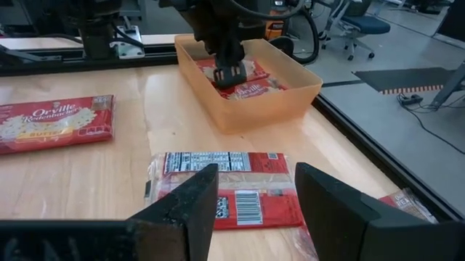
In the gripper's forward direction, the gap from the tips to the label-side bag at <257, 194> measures thirteen centimetres.
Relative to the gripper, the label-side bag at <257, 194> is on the right.
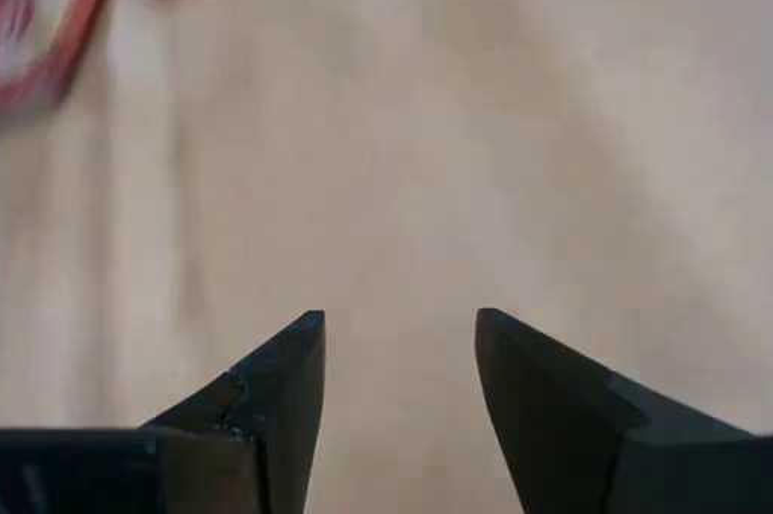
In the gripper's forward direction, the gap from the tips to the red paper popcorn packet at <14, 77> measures twenty-four centimetres.
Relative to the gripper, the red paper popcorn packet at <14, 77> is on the left.
